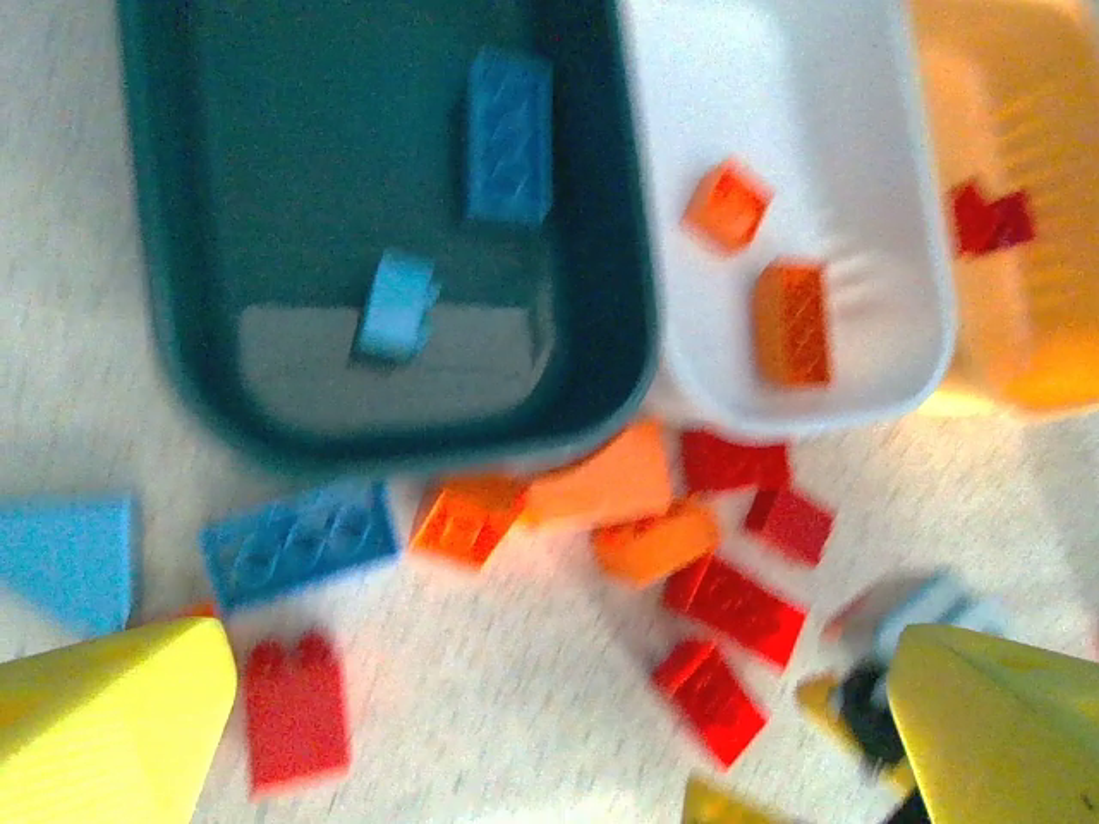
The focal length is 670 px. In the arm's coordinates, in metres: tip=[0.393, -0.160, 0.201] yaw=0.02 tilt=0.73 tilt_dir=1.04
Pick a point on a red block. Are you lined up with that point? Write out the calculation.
Red block: at (299, 742)
Spot straight below the gripper: (371, 558)
Offset right in the picture: about -0.023 m
Offset up in the picture: about -0.059 m
Picture right, in the arm's axes = (cos(yaw), sin(yaw)) = (cos(0.02), sin(0.02)) = (1.000, 0.020)
Picture up, in the arm's axes = (-sin(yaw), cos(yaw)) = (-0.020, 1.000)
Move = offset right * picture right + offset up * picture up = -0.023 * (1.000, 0.020) + (-0.059) * (-0.020, 1.000) = (-0.022, -0.059) m
New position = tip + move = (0.393, -0.160) + (-0.022, -0.059) = (0.371, -0.219) m
Length of the move = sqrt((-0.022)^2 + (-0.059)^2) = 0.063 m
Lined up (within 0.02 m)? 0.063 >= 0.02, so no
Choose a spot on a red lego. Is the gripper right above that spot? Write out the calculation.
Red lego: at (692, 677)
Spot straight below the gripper: (371, 558)
Offset right in the picture: about 0.139 m
Offset up in the picture: about -0.055 m
Picture right, in the arm's axes = (cos(yaw), sin(yaw)) = (cos(0.02), sin(0.02)) = (1.000, 0.020)
Picture up, in the arm's axes = (-sin(yaw), cos(yaw)) = (-0.020, 1.000)
Move = offset right * picture right + offset up * picture up = 0.139 * (1.000, 0.020) + (-0.055) * (-0.020, 1.000) = (0.140, -0.052) m
New position = tip + move = (0.393, -0.160) + (0.140, -0.052) = (0.533, -0.212) m
Length of the move = sqrt(0.140^2 + (-0.052)^2) = 0.149 m
Lined up (within 0.02 m)? 0.149 >= 0.02, so no
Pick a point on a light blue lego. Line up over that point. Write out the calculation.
Light blue lego: at (66, 558)
Spot straight below the gripper: (371, 558)
Offset right in the picture: about -0.092 m
Offset up in the picture: about 0.004 m
Picture right, in the arm's axes = (cos(yaw), sin(yaw)) = (cos(0.02), sin(0.02)) = (1.000, 0.020)
Picture up, in the arm's axes = (-sin(yaw), cos(yaw)) = (-0.020, 1.000)
Move = offset right * picture right + offset up * picture up = -0.092 * (1.000, 0.020) + 0.004 * (-0.020, 1.000) = (-0.092, 0.002) m
New position = tip + move = (0.393, -0.160) + (-0.092, 0.002) = (0.301, -0.158) m
Length of the move = sqrt((-0.092)^2 + 0.002^2) = 0.092 m
Already lined up (within 0.02 m)? 0.092 >= 0.02, so no
